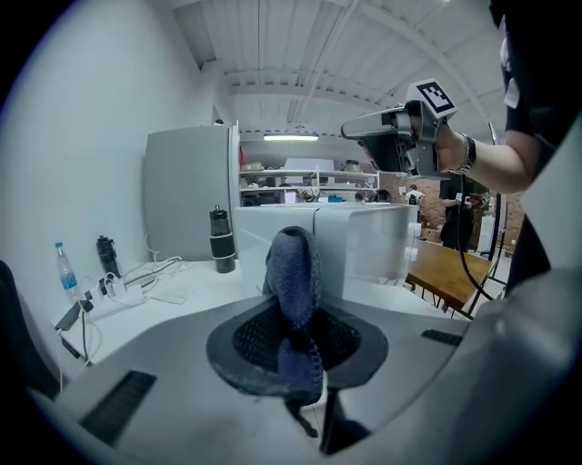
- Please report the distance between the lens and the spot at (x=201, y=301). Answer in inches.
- The camera is 13.6 inches from the spot at (x=201, y=301).
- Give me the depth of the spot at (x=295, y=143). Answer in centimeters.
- 347.5 centimeters or so.
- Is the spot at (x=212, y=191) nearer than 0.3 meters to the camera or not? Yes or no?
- No
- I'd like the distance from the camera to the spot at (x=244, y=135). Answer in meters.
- 2.964 meters.
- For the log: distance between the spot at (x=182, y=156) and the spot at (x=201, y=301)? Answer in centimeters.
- Straight line: 71.7 centimeters.
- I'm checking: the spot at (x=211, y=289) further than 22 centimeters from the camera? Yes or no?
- Yes
